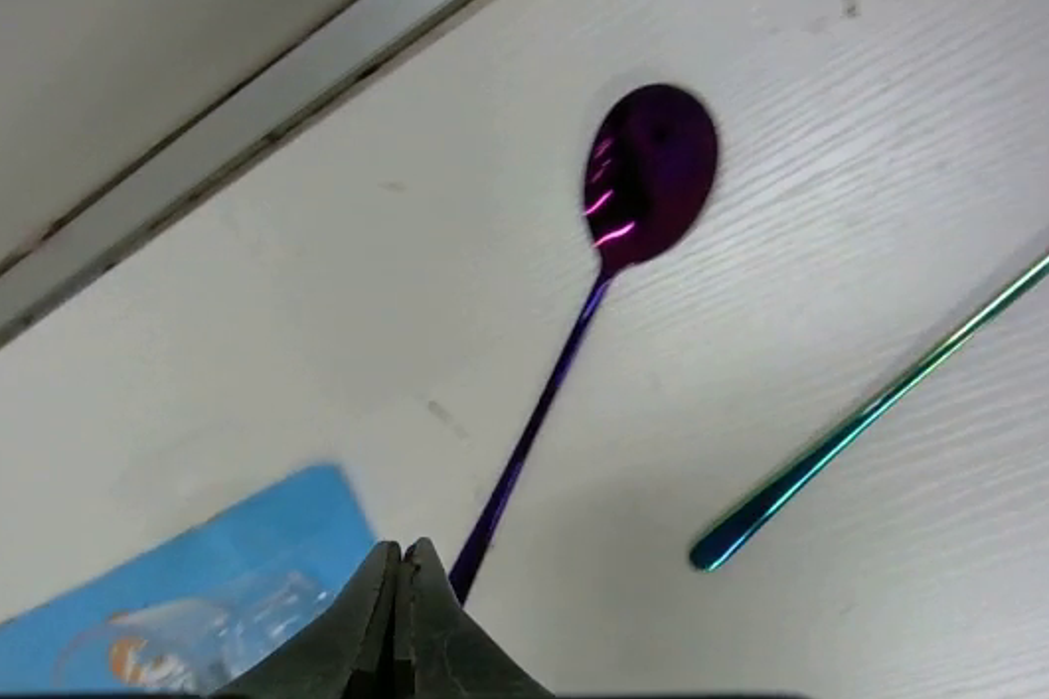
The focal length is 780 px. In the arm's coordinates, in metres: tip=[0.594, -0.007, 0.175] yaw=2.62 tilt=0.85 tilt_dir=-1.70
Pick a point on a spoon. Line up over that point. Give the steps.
Spoon: pixel (654, 149)
Where the gripper would land: (574, 471)
Error right in the image ≈ 0.027 m
Error up in the image ≈ 0.104 m
Image right, in the arm's axes = (cos(yaw), sin(yaw)) = (cos(2.62), sin(2.62)) = (-0.867, 0.498)
Image up, in the arm's axes = (-sin(yaw), cos(yaw)) = (-0.498, -0.867)
Move = error right · image right + error up · image up = 0.027 · (-0.867, 0.498) + 0.104 · (-0.498, -0.867) = (-0.075, -0.077) m
Goal = tip + move = (0.594, -0.007) + (-0.075, -0.077) = (0.519, -0.084) m
Length of the move = √((-0.075)² + (-0.077)²) = 0.107 m
Already lined up (within 0.02 m)? 0.107 ≥ 0.02, so no
